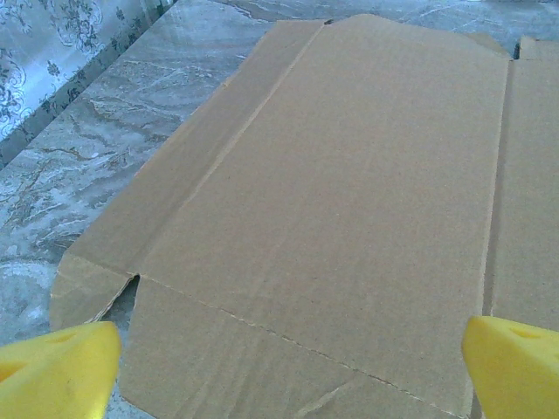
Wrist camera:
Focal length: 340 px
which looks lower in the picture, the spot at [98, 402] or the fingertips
the spot at [98, 402]
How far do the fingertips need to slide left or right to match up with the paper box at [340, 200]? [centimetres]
3.0 centimetres to the right
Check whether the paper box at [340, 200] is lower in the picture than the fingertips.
no
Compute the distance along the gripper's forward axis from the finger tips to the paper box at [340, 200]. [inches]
4.5 inches
